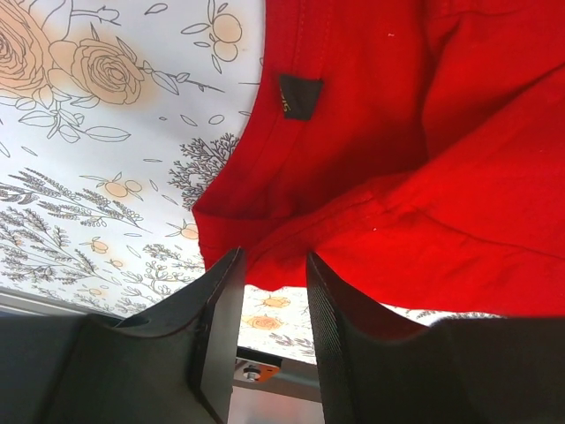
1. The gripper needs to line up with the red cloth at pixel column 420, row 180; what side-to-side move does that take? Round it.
6 cm right
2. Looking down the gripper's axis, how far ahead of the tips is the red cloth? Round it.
2 cm
